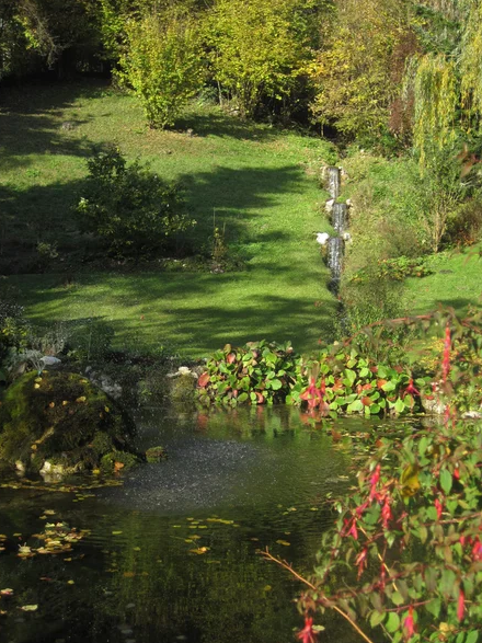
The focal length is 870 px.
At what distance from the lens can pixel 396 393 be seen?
12.7 meters

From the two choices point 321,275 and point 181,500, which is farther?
point 321,275

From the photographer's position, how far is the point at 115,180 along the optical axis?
24150 mm

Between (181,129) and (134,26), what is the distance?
15.6 feet

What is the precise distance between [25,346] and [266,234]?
14881 millimetres

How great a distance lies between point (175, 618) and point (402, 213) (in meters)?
21.5

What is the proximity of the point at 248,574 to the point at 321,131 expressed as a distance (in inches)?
1424

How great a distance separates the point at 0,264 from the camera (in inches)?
926

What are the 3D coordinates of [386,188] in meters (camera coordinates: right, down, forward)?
(4.84, -4.42, 29.02)

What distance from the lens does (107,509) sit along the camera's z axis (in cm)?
769

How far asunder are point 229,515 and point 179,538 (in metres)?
0.73

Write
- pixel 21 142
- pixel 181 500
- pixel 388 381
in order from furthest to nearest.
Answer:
1. pixel 21 142
2. pixel 388 381
3. pixel 181 500

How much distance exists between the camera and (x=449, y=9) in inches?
992

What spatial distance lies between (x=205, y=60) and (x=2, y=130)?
1001 cm

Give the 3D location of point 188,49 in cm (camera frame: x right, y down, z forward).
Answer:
(-218, -1139, 3644)

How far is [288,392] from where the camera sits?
546 inches

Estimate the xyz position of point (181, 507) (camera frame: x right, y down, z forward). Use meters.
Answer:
(-0.54, 1.67, 7.79)

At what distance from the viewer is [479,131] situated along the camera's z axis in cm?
1988

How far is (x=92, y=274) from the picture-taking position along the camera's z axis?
22.7m

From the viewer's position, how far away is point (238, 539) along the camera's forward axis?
273 inches

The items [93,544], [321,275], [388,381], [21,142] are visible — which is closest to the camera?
[93,544]

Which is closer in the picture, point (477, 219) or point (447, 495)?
point (447, 495)

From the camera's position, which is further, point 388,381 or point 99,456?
point 388,381
